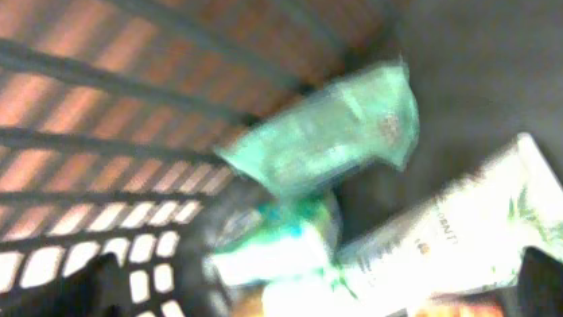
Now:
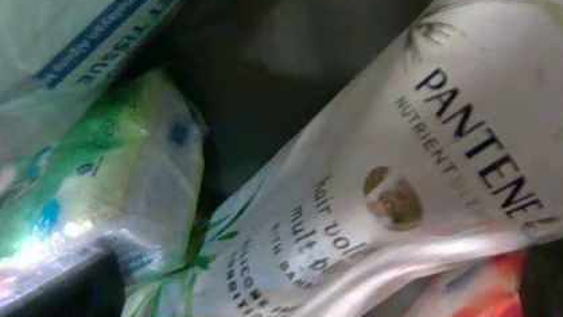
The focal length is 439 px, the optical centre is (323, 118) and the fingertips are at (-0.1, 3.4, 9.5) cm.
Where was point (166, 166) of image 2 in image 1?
[335, 226]
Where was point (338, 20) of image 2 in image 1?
[407, 188]
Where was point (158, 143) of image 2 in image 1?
[334, 217]
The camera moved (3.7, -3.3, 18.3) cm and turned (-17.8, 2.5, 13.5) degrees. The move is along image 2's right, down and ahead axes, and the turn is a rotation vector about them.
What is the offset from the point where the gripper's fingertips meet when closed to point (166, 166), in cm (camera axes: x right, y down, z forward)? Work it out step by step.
Match in image 1: (335, 226)
Lens distortion: small
Corrected for the turn = (335, 226) rotated by (17.8, -2.5, -13.5) degrees = (324, 85)
Parallax in x = 324 − 166 = 158 px
Pixels from centre = 324 − 323 = 1 px
Depth = (focal length × move right − pixels from centre × move ahead) ÷ parallax = (439 × 3.7 − 1 × 18.3) ÷ 158 = (1624.3 − 18.3) ÷ 158 = 1606 ÷ 158 = 10.2 cm
Right of the camera = (x − centre x) × depth ÷ focal length = (166 − 323) × 10.2 ÷ 439 = -3.6 cm
Down from the camera = (y − centre y) × depth ÷ focal length = (166 − 118) × 10.2 ÷ 439 = 1.1 cm
Offset = (right, down, depth) − fingertips = (-3.6, 1.1, 10.2) − (-0.1, 3.4, 9.5) = (-3.5, -2.3, 0.7) cm
Would the fingertips close on that exact spot? maybe
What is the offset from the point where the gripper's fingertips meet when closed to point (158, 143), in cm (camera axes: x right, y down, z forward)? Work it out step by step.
Match in image 1: (334, 217)
Lens distortion: small
Corrected for the turn = (334, 217) rotated by (17.8, -2.5, -13.5) degrees = (321, 77)
Parallax in x = 321 − 158 = 163 px
Pixels from centre = 321 − 323 = -2 px
Depth = (focal length × move right − pixels from centre × move ahead) ÷ parallax = (439 × 3.7 − (-2) × 18.3) ÷ 163 = (1624.3 − (-36.6)) ÷ 163 = 1660.9 ÷ 163 = 10.2 cm
Right of the camera = (x − centre x) × depth ÷ focal length = (158 − 323) × 10.2 ÷ 439 = -3.8 cm
Down from the camera = (y − centre y) × depth ÷ focal length = (143 − 118) × 10.2 ÷ 439 = 0.6 cm
Offset = (right, down, depth) − fingertips = (-3.8, 0.6, 10.2) − (-0.1, 3.4, 9.5) = (-3.7, -2.8, 0.7) cm
Would the fingertips close on that exact spot? no
